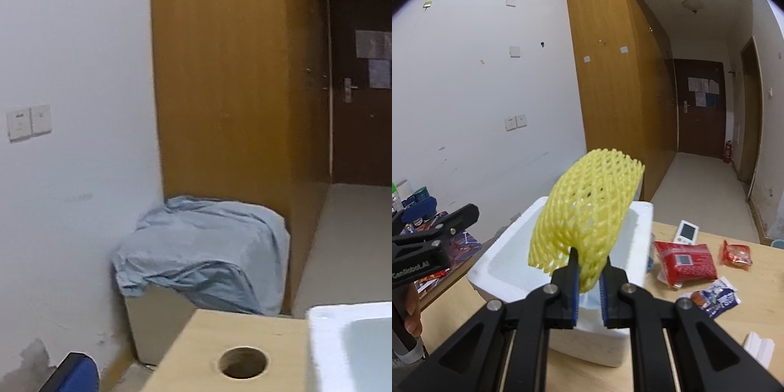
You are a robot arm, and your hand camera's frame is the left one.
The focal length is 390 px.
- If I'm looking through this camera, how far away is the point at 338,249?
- ~93.8 inches
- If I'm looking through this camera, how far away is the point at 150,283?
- ~51.7 inches
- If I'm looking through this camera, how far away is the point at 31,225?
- ~41.3 inches
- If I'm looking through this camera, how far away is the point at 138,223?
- ~63.0 inches
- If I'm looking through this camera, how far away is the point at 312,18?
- ~88.0 inches
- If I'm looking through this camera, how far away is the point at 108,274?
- ~55.4 inches
